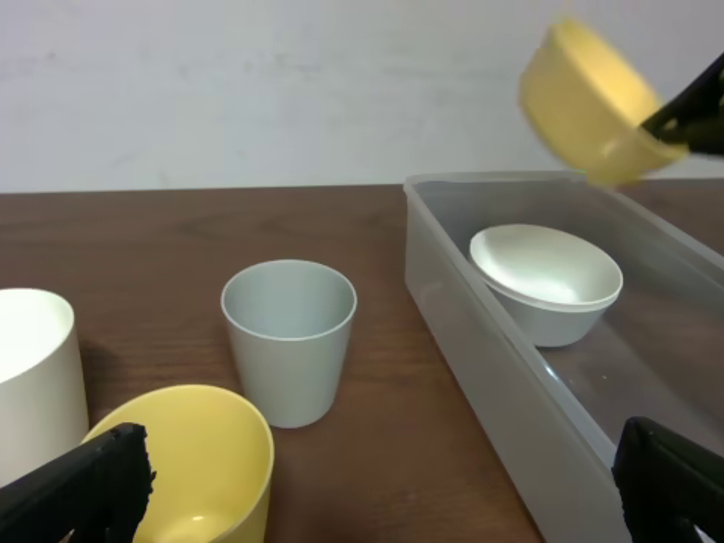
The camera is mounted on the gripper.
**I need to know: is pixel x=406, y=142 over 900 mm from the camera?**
No

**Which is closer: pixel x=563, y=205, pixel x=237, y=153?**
Pixel x=563, y=205

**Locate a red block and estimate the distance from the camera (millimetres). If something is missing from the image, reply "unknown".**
unknown

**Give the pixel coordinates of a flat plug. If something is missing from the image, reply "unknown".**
unknown

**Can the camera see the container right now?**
Yes

